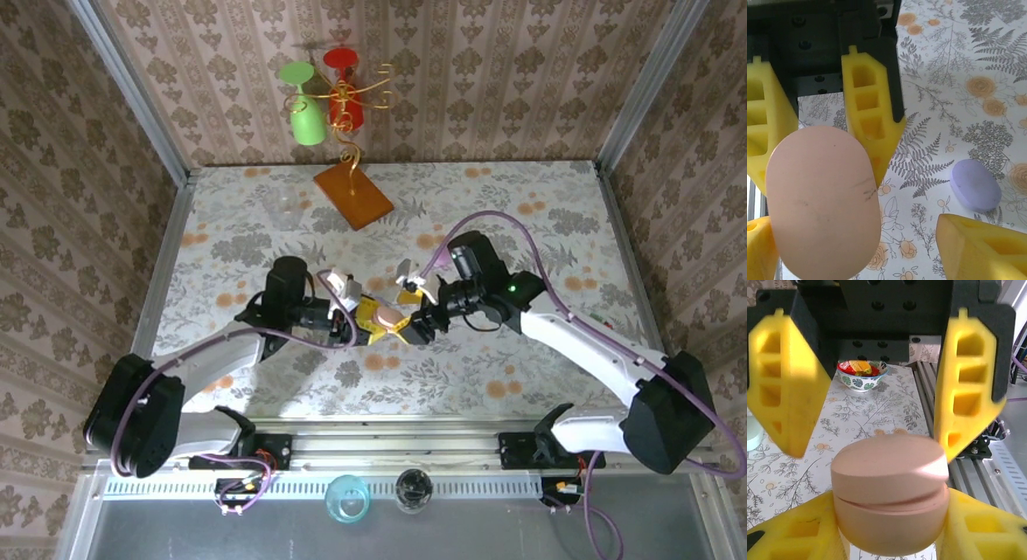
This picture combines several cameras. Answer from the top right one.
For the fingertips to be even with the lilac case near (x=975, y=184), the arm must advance 131 mm.
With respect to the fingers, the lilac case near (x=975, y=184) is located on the right.
